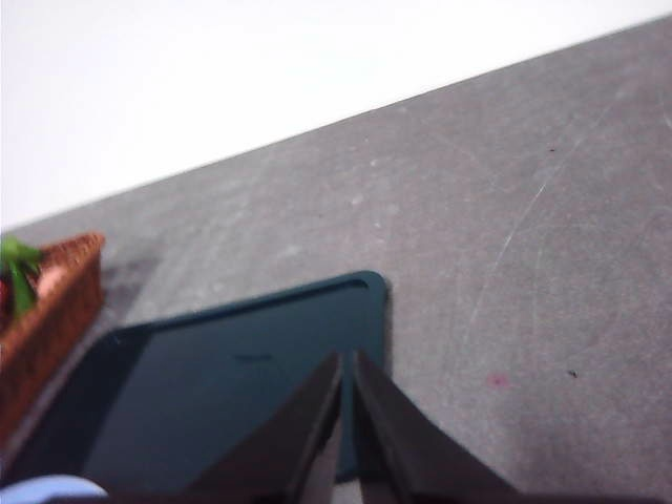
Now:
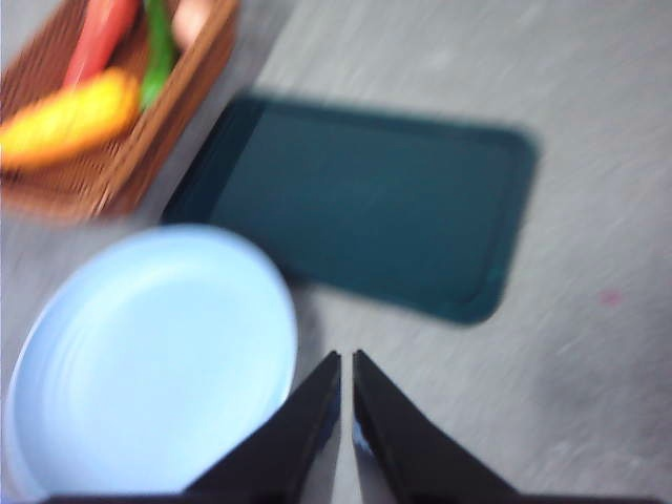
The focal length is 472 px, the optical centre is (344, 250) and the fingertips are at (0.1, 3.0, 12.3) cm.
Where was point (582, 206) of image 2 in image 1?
[437, 313]
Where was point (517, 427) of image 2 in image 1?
out of view
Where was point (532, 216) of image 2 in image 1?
[395, 339]
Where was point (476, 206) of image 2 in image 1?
[339, 345]
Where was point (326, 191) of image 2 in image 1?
[186, 385]
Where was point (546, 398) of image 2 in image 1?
out of view
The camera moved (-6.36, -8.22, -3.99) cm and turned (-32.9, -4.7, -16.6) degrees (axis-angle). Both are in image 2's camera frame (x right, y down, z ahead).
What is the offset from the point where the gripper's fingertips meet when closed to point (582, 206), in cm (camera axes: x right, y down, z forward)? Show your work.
Same point in image 1: (437, 313)
Lens distortion: small
Corrected for the turn = (437, 313) rotated by (32.9, 4.7, 16.6) degrees = (506, 64)
Shift in y = 64 − 206 = -142 px
Pixels from centre = 64 − 250 = -186 px
Depth = (focal length × move down − pixels from centre × move ahead) / shift = (472 × (-8.22) − (-186) × (-3.99)) / (-142) = (-3879.84 − 742.14) / (-142) = -4621.98 / (-142) = 32.5 cm
Right of the camera ≈ 16.2 cm
Down from the camera ≈ -3.0 cm
From the fingertips = (right, down, depth) − fingertips = (16.2, -3.0, 32.5) − (0.1, 3.0, 12.3) = (16.1, -6.0, 20.2) cm
Is that point where the fingertips would close? no
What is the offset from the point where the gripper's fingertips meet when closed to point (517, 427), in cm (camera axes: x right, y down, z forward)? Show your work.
Same point in image 1: out of view, so can't triangulate
Depth by eye ≈ 26.9 cm
Right of the camera = (x − centre x) × depth / focal length = (517 − 344) × 26.9 / 472 = 9.9 cm
Down from the camera = (y − centre y) × depth / focal length = (427 − 250) × 26.9 / 472 = 10.1 cm
From the fingertips = (right, down, depth) − fingertips = (9.9, 10.1, 26.9) − (0.1, 3.0, 12.3) = (9.8, 7.1, 14.6) cm
Is that point where the fingertips would close? no
